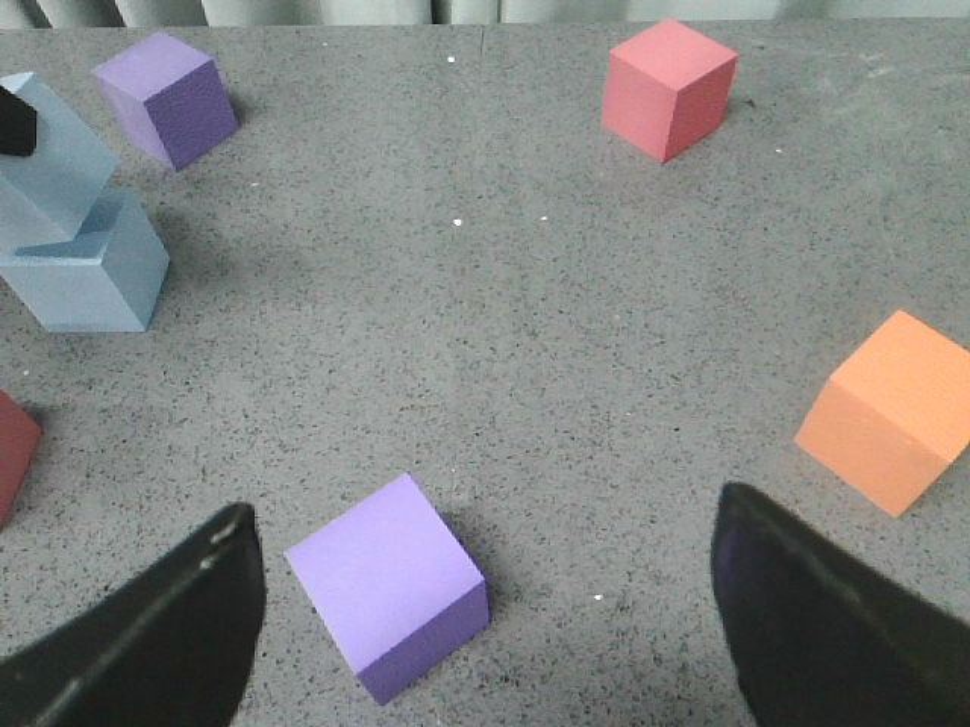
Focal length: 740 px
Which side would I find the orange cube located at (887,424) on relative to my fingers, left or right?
right
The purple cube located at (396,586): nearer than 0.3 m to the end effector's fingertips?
yep
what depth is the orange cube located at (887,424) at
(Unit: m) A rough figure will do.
around 0.34 m
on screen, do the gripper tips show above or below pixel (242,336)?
below
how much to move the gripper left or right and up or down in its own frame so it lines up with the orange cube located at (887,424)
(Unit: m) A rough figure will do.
0.18 m to the right, 0.08 m down
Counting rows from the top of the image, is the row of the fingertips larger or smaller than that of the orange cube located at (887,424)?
larger
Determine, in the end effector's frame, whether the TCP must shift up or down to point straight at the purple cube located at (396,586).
down
